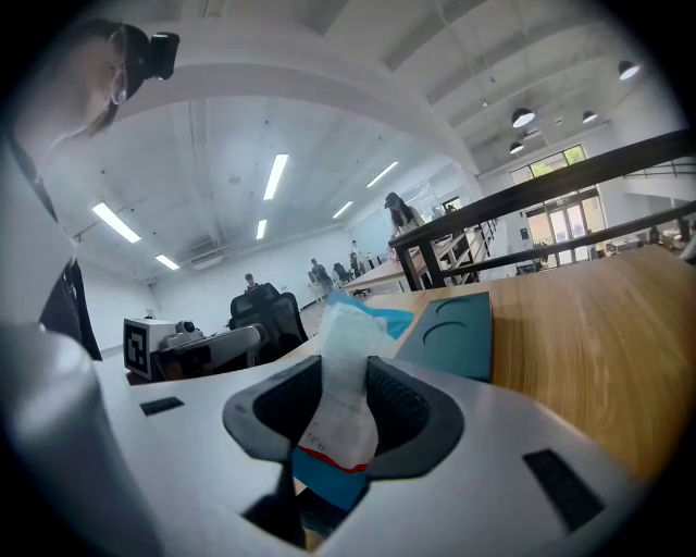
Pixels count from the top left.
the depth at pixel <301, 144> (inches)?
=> Its depth is about 116 in.
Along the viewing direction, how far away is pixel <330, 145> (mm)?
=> The camera is 3363 mm from pixel <330, 145>.
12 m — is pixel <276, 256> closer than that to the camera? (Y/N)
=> Y.
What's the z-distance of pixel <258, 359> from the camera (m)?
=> That's 0.99 m.
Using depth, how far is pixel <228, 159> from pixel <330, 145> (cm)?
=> Around 232 cm.
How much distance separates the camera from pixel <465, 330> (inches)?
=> Roughly 9 in from the viewpoint.
